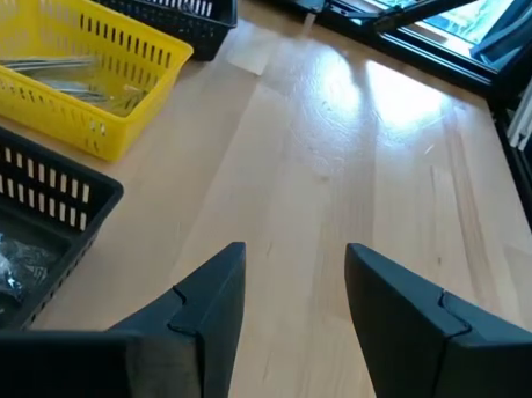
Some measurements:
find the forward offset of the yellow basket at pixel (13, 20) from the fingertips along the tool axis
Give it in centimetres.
22.9
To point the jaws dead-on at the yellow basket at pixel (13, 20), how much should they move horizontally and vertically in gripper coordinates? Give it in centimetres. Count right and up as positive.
(-20.8, 8.5)
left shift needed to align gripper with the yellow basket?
Yes.
